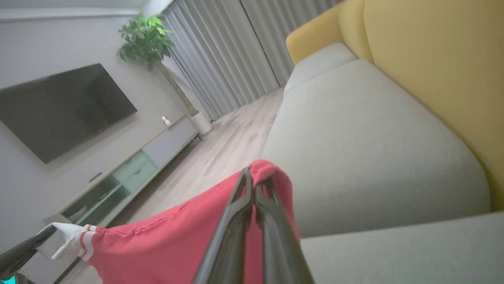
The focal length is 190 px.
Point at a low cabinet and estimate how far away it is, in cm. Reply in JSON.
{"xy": [129, 173], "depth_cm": 209.9}
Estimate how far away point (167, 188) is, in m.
2.194
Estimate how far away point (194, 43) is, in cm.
346.4
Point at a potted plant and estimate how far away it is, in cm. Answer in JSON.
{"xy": [145, 37], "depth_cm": 275.4}
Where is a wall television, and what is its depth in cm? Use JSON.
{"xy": [63, 111], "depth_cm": 190.3}
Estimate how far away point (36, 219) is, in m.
1.575
